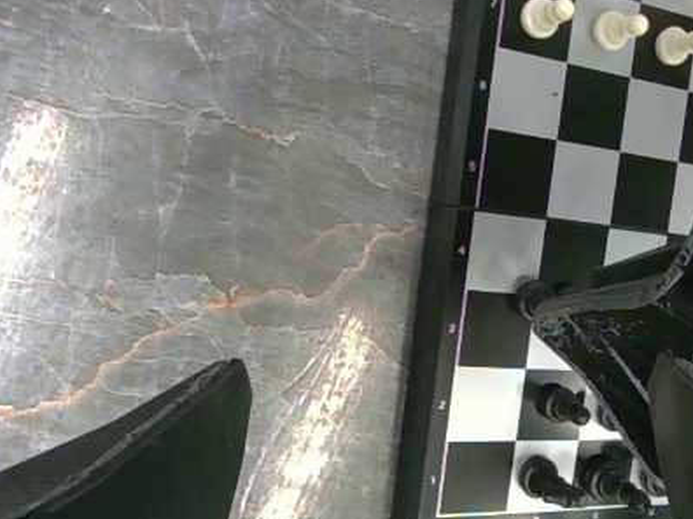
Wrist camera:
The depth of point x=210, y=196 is eleven inches.
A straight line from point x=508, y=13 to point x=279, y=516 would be nine inches long.
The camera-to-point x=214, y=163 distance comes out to eleven inches.
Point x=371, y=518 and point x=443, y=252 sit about five inches from each other.
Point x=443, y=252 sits twelve inches from the camera.
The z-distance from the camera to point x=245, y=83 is eleven inches.
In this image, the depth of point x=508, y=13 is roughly twelve inches.
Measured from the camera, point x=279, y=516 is twelve inches away.
